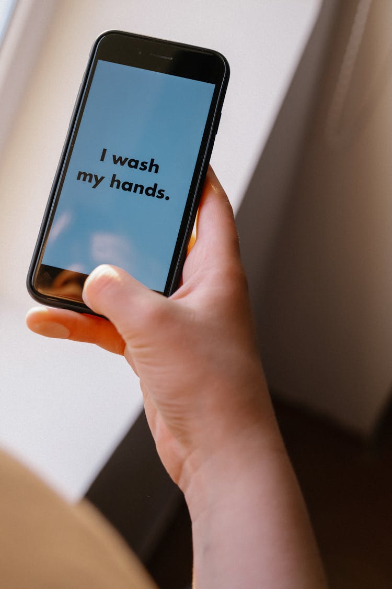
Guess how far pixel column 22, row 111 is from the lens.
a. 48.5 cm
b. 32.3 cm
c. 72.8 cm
a. 48.5 cm
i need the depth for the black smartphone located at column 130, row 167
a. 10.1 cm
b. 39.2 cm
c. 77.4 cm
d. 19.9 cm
b. 39.2 cm
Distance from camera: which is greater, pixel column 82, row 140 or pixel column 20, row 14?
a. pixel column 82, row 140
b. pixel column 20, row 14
b. pixel column 20, row 14
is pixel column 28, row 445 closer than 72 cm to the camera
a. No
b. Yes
b. Yes
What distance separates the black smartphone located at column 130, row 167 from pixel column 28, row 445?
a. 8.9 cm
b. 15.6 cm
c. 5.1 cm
b. 15.6 cm
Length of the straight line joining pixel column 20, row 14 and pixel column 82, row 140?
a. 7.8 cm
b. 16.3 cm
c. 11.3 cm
c. 11.3 cm
